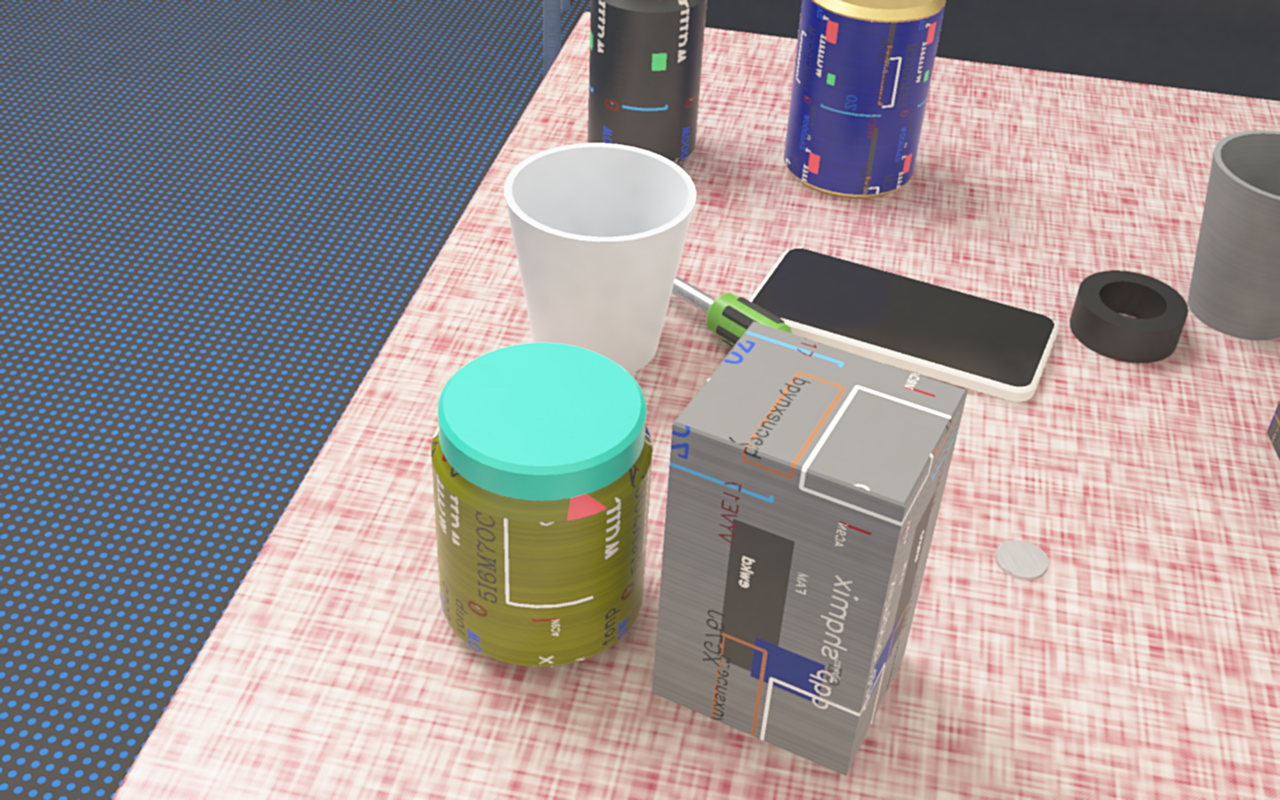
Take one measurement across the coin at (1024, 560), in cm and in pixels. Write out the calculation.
Actual size ~ 2.1 cm
Edges: (996, 551), (1047, 568)
Size in pixels = sqrt((1047 - 996)**2 + (568 - 551)**2) = 54 px
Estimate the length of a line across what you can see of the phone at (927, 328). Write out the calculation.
Actual size ~ 14.0 cm
Edges: (764, 279), (1045, 363)
Size in pixels = sqrt((1045 - 764)**2 + (363 - 279)**2) = 293 px
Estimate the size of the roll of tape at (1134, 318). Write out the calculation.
Actual size ~ 5.0 cm
Edges: (1075, 301), (1181, 332)
Size in pixels = sqrt((1181 - 1075)**2 + (332 - 301)**2) = 110 px
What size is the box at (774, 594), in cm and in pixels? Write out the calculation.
Actual size ~ 13.8 cm
Edges: (742, 730), (834, 348)
Size in pixels = sqrt((834 - 742)**2 + (730 - 348)**2) = 393 px
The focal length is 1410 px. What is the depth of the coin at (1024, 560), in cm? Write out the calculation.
Depth = focal length * actual size / size in pixels = 1410 * 2.1 / 54 = 54.8 cm
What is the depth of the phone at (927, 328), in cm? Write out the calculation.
Depth = focal length * actual size / size in pixels = 1410 * 14.0 / 293 = 67.4 cm
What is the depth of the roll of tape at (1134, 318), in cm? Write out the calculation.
Depth = focal length * actual size / size in pixels = 1410 * 5.0 / 110 = 64.1 cm
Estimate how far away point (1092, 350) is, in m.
0.677
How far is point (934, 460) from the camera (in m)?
0.424
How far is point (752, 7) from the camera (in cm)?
107.9
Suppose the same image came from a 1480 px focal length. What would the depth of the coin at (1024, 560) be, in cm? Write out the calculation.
Depth = focal length * actual size / size in pixels = 1480 * 2.1 / 54 = 57.6 cm
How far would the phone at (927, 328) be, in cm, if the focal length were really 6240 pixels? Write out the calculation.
Depth = focal length * actual size / size in pixels = 6240 * 14.0 / 293 = 298.2 cm
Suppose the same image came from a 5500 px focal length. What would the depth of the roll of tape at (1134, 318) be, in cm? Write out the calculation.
Depth = focal length * actual size / size in pixels = 5500 * 5.0 / 110 = 250.0 cm
